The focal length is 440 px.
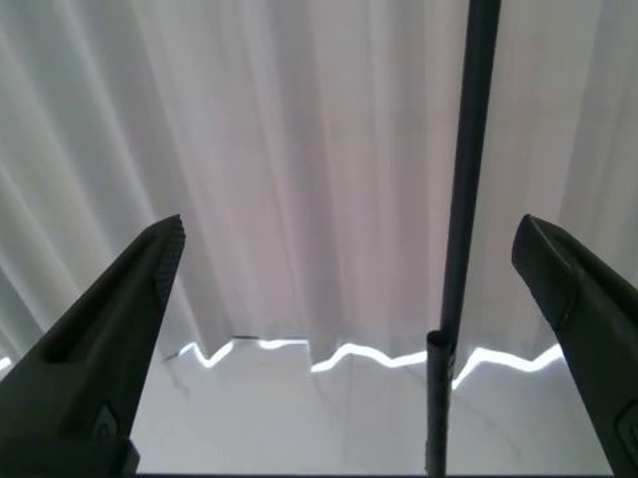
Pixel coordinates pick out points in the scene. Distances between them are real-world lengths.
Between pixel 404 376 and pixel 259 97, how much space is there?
0.877 metres

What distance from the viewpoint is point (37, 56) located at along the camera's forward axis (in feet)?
3.004

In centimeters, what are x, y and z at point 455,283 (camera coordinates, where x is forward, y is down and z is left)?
(39.1, 4.0, -12.2)

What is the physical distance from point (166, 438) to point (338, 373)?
20.29 inches

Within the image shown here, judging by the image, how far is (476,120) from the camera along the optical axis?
30.4cm

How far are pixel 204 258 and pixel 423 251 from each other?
60.5 centimetres

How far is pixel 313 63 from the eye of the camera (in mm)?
907

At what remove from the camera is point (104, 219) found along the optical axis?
1123 mm

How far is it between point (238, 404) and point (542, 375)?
0.877 metres

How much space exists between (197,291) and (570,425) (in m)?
1.072

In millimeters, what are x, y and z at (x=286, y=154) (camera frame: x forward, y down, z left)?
(998, -194, 76)

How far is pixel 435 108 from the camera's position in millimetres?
933

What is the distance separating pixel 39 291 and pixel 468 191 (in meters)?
1.339

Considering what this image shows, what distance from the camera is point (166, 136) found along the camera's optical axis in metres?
1.024

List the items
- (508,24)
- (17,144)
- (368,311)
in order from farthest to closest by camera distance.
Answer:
(368,311) → (17,144) → (508,24)

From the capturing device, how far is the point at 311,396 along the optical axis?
1.252m

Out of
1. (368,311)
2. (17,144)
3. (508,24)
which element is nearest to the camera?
(508,24)

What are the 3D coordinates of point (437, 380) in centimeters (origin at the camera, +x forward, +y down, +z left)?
(47.1, 15.4, -12.9)

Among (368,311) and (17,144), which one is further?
(368,311)

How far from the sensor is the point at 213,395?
128.3 centimetres

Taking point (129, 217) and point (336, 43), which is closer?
point (336, 43)

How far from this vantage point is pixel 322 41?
88.3cm

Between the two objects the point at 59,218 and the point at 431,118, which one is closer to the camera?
the point at 431,118
